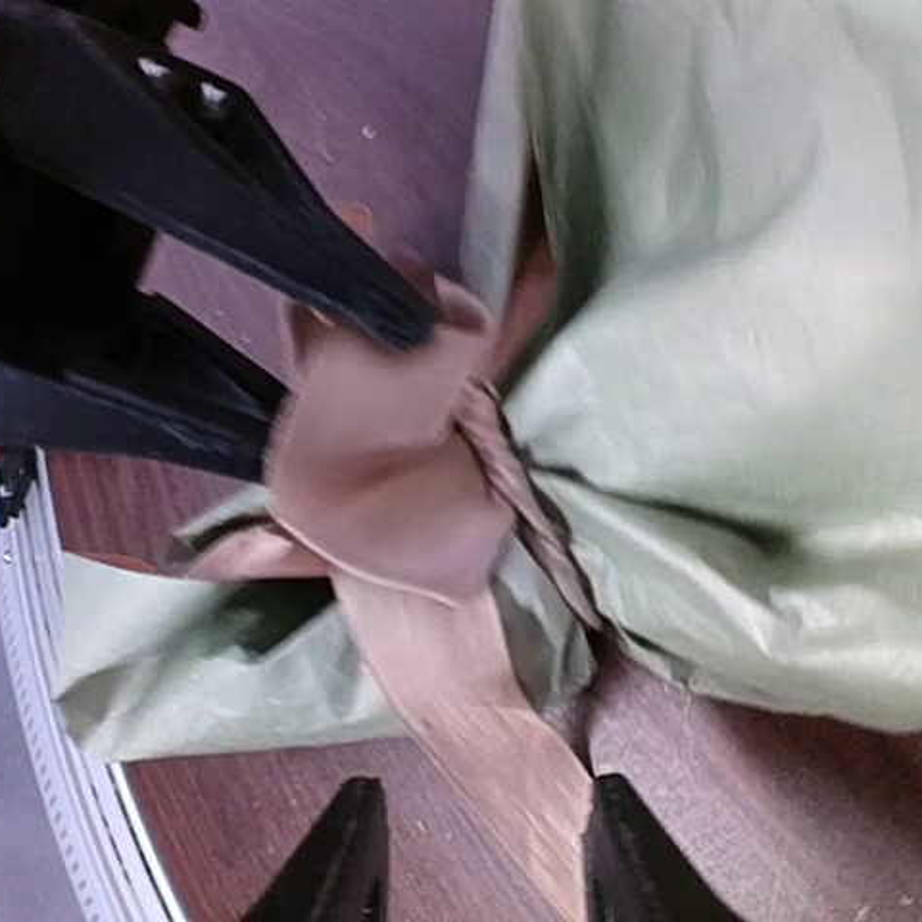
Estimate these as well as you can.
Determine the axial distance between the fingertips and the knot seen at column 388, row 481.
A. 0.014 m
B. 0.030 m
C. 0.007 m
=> B
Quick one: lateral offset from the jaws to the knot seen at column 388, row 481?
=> Left 0.015 m.
